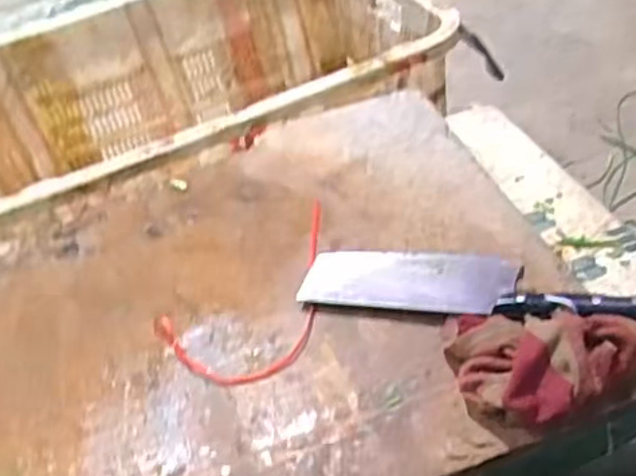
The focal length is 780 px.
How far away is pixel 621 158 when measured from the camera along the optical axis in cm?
144.2

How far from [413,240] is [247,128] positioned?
348mm

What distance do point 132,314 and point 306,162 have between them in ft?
0.827

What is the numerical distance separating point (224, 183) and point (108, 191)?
187 mm

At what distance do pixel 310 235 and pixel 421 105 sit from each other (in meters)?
0.251

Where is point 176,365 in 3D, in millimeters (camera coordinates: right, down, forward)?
(-112, 103, 640)

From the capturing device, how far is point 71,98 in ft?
4.552

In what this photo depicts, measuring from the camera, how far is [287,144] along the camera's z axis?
87.6cm

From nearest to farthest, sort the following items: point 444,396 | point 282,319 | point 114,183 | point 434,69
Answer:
point 444,396 → point 282,319 → point 114,183 → point 434,69

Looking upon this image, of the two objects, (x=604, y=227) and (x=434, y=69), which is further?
(x=434, y=69)

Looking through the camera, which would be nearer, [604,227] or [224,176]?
[604,227]

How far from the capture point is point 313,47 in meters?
1.517

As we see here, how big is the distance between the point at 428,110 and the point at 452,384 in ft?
1.350

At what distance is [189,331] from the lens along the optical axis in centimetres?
66.7

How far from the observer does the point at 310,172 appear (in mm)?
831

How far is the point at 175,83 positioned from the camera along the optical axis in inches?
57.31

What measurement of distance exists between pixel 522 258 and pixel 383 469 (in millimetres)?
245

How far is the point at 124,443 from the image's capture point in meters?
0.587

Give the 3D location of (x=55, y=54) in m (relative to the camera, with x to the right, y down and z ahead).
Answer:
(-0.406, -0.282, 1.356)

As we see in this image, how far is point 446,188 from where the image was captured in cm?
77.8

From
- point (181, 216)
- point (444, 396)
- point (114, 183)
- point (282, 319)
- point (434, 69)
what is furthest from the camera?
point (434, 69)

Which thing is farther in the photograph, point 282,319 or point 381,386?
point 282,319

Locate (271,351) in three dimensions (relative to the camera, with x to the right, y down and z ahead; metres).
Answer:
(-0.036, 0.093, 0.637)
